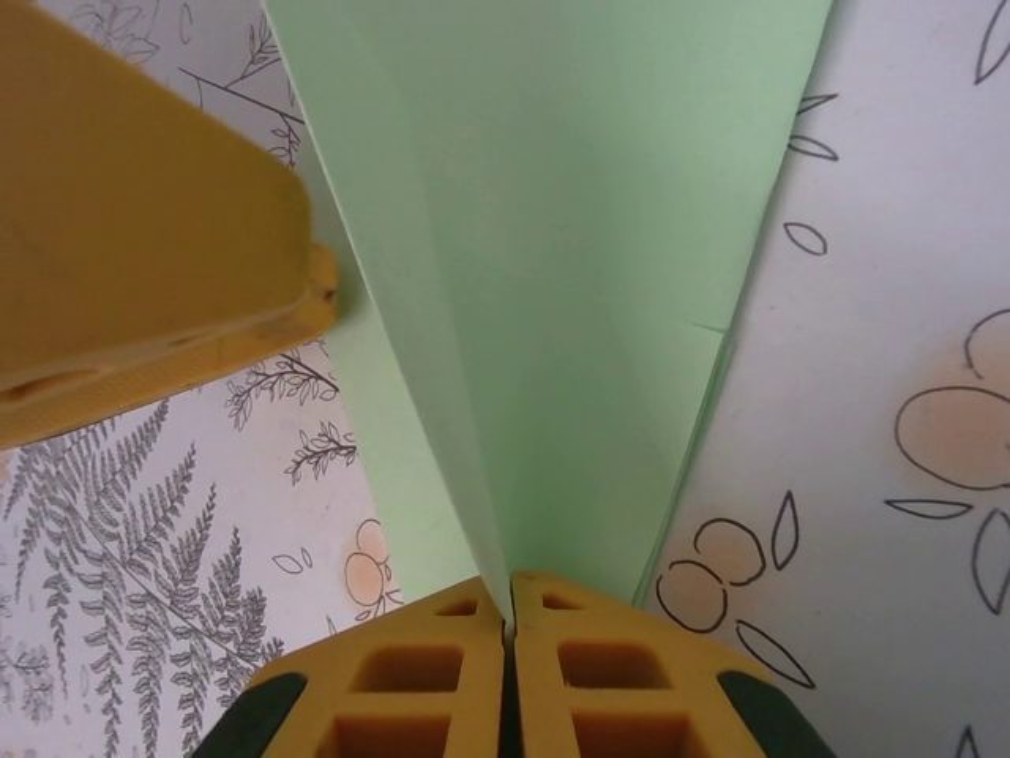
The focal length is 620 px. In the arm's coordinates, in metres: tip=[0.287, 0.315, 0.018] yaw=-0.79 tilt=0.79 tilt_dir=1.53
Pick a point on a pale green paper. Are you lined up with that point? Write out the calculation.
Pale green paper: pixel (553, 169)
Where the gripper would land if lowered vertically: (523, 599)
Gap right in the image ≈ 0.010 m
Gap up in the image ≈ 0.065 m
Image right, in the arm's axes = (cos(yaw), sin(yaw)) = (cos(-0.79), sin(-0.79)) = (0.704, -0.710)
Image up, in the arm's axes = (-sin(yaw), cos(yaw)) = (0.710, 0.704)
Move = gap right × image right + gap up × image up = 0.010 × (0.704, -0.710) + 0.065 × (0.710, 0.704) = (0.053, 0.039) m
New position = tip + move = (0.287, 0.315) + (0.053, 0.039) = (0.340, 0.354) m
Distance to move = √(0.053² + 0.039²) = 0.066 m
Lined up (within 0.02 m)? 0.066 ≥ 0.02, so no
